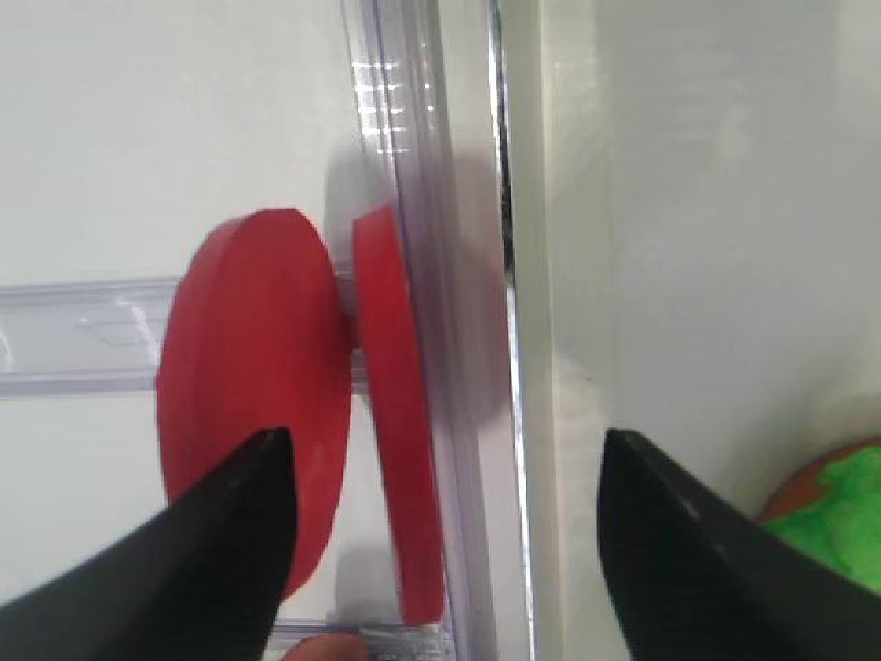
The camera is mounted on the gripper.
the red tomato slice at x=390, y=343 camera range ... 4 inches
